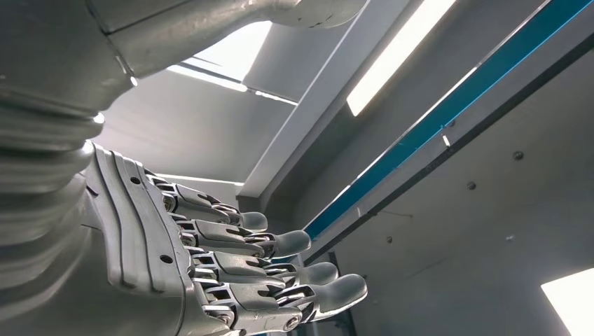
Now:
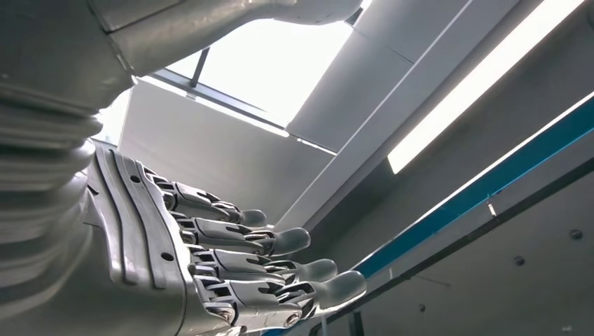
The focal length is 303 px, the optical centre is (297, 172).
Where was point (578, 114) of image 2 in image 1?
[517, 38]
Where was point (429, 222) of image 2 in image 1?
[389, 159]
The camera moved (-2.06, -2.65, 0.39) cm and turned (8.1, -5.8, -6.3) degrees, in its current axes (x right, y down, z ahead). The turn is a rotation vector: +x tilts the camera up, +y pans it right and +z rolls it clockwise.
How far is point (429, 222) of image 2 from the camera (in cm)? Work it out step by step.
In image 1: (389, 159)
Lens distortion: small
Corrected for the turn = (389, 159) rotated by (-8.1, 5.8, 6.3) degrees = (423, 215)
Shift in y = 215 - 222 = -7 px, too small to triangulate
Depth ≈ 98.4 cm
